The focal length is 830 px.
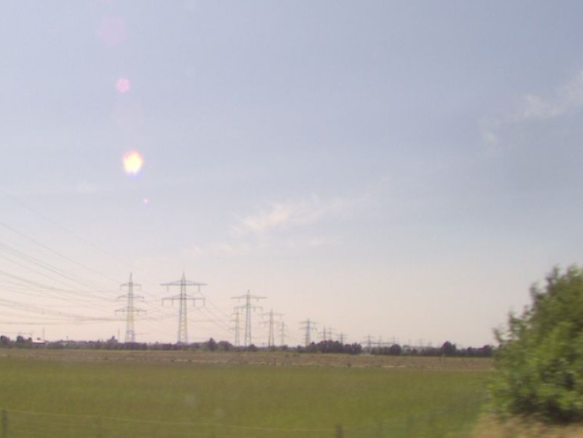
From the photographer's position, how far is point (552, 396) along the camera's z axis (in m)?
20.1

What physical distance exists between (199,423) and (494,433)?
9756 millimetres

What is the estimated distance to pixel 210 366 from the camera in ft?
251

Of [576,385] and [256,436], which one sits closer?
[576,385]

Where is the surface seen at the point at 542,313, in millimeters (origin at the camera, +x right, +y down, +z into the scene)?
(7039, 2637, 24990)

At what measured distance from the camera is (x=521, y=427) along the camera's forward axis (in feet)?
67.3

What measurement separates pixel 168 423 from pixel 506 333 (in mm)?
10255

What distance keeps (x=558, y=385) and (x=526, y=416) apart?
1710 mm

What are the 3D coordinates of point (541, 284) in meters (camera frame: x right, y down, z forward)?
(7.33, 1.94, 26.28)

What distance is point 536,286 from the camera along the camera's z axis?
2627cm

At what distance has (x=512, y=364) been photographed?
84.7 feet

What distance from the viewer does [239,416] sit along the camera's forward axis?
2757 cm

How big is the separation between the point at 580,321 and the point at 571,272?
407 cm

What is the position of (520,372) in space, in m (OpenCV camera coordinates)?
(5.67, 3.75, 21.76)

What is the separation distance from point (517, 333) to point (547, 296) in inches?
104

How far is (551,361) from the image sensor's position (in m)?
22.1

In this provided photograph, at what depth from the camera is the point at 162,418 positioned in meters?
24.7

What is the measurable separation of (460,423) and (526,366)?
293 centimetres

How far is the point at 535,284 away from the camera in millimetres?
26328
